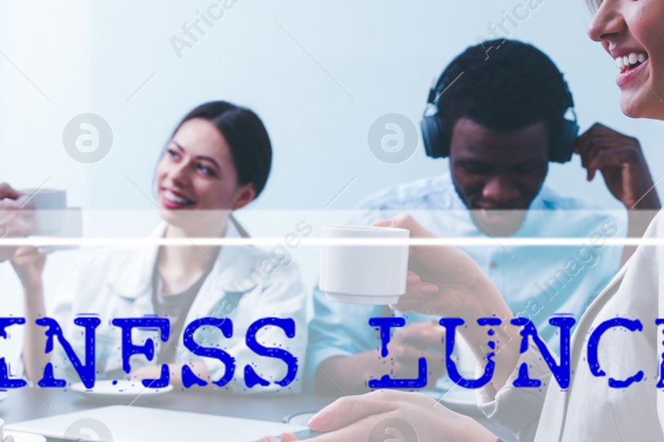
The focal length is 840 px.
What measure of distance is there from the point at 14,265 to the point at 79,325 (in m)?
0.32

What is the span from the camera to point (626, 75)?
97cm

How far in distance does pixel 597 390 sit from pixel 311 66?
1876 millimetres

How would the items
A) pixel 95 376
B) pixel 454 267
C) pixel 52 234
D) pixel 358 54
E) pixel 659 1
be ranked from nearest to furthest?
pixel 659 1 < pixel 454 267 < pixel 52 234 < pixel 95 376 < pixel 358 54

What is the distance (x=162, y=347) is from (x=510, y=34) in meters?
1.31

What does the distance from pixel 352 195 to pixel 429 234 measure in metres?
1.27

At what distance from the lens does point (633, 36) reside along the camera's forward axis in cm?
89

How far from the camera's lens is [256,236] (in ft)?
8.17

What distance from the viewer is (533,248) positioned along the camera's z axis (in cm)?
243

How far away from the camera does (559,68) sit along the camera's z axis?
2.49 m

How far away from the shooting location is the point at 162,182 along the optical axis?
7.36ft

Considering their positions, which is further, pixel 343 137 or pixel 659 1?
pixel 343 137

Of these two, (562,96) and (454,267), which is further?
(562,96)

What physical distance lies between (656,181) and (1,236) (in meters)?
1.86

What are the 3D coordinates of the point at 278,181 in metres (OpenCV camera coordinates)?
(-0.16, -0.12, 2.55)

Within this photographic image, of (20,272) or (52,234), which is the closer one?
(52,234)

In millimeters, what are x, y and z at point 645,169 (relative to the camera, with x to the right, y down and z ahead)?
(808, -129, 2307)

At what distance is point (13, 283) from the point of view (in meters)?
2.62

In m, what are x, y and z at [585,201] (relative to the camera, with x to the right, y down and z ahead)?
(0.72, -0.05, 2.52)

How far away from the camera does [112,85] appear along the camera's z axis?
2572 mm

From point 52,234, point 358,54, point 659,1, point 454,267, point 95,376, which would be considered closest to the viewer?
point 659,1

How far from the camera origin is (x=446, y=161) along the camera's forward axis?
8.20 ft

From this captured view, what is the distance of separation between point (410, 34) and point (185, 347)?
111 cm
